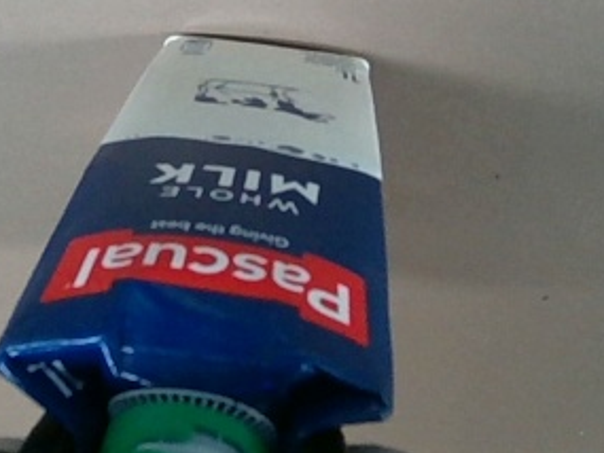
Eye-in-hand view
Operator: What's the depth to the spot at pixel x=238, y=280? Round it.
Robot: Looks like 14 cm.
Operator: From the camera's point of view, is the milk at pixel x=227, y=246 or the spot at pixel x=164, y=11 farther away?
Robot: The spot at pixel x=164, y=11 lies farther out.
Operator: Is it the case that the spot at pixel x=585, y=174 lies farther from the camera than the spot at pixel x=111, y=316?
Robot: Yes.
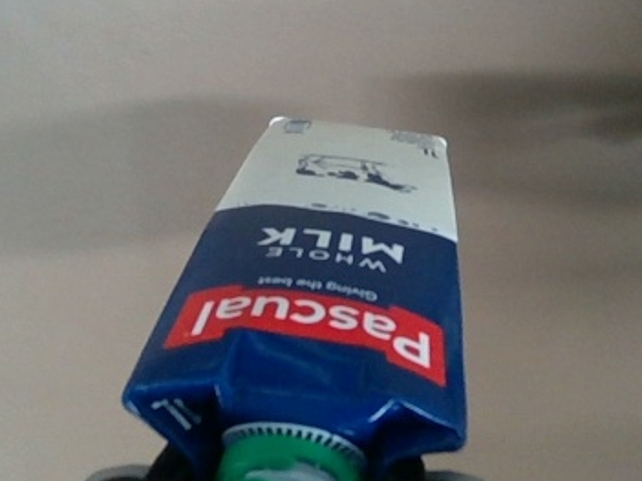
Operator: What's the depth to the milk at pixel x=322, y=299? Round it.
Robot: Looks like 14 cm.
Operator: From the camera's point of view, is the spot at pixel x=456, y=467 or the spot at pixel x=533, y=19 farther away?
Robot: The spot at pixel x=456, y=467 lies farther out.
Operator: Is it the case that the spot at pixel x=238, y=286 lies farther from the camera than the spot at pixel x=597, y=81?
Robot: No.
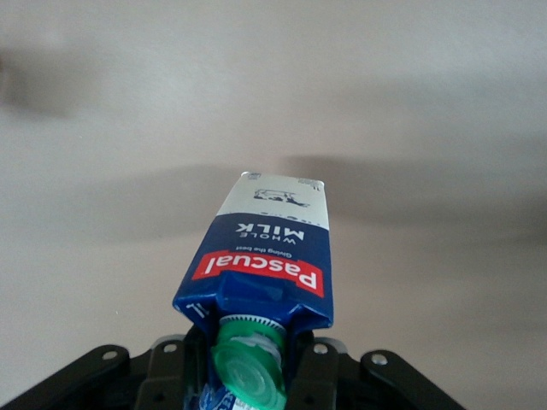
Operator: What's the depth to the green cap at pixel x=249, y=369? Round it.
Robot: Looks like 12 cm.
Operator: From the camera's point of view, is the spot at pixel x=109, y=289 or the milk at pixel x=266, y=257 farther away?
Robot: The spot at pixel x=109, y=289 lies farther out.
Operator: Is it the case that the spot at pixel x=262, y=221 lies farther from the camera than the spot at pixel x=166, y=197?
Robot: No.
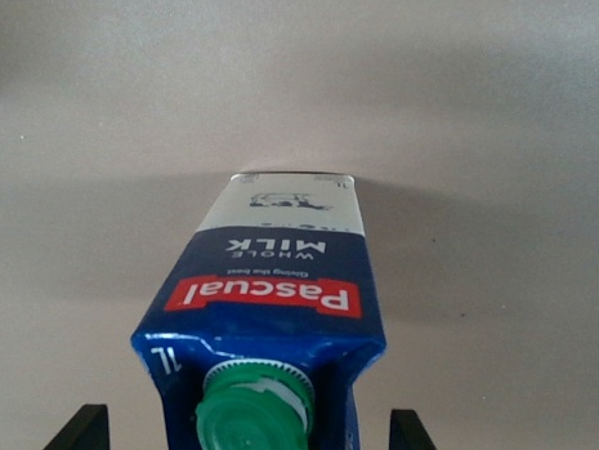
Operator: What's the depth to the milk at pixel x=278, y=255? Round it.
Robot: Looks like 17 cm.
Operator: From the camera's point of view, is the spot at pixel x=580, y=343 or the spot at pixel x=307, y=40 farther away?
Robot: The spot at pixel x=580, y=343 lies farther out.
